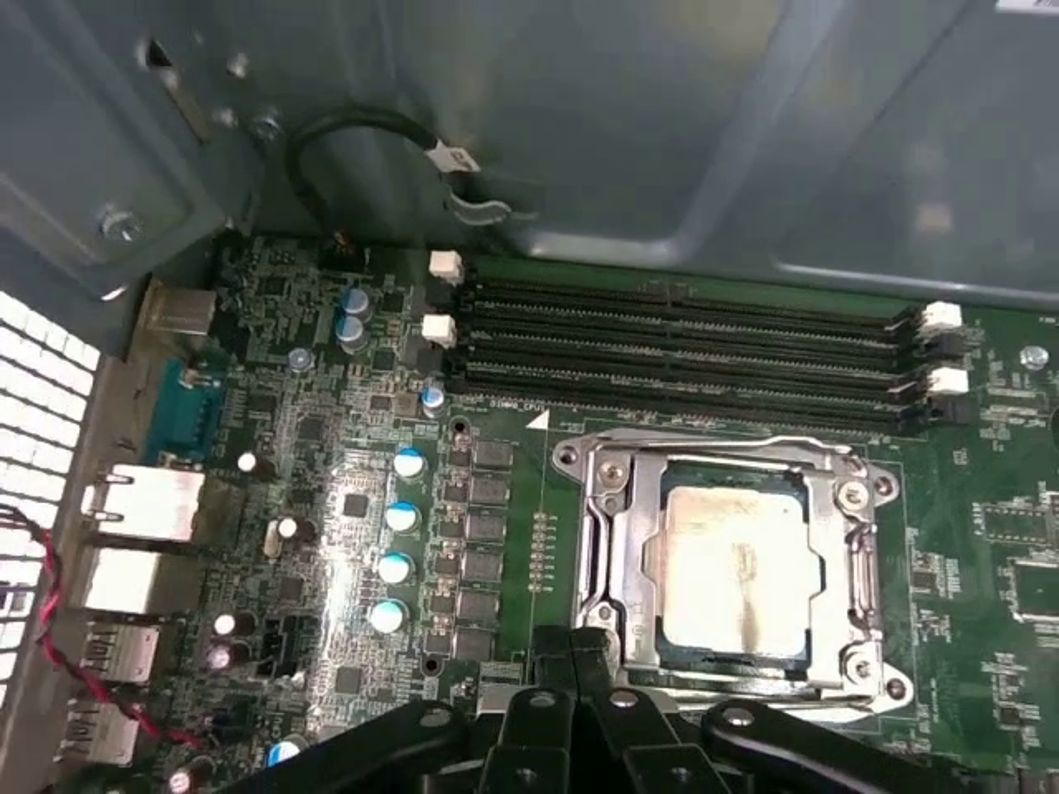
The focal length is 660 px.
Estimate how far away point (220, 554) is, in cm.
17.9
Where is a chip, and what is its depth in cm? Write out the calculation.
Location: (475, 604)
Edge pixels: (456, 603), (499, 609)
Size in pixels = sqrt((499 - 456)^2 + (609 - 603)^2) = 43 px
Physical size ≈ 1.1 cm
Distance from the camera = focal length * physical size / size in pixels = 660 * 1.1 / 43 = 16.9 cm
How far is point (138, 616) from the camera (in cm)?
16.2
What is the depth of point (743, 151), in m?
0.156
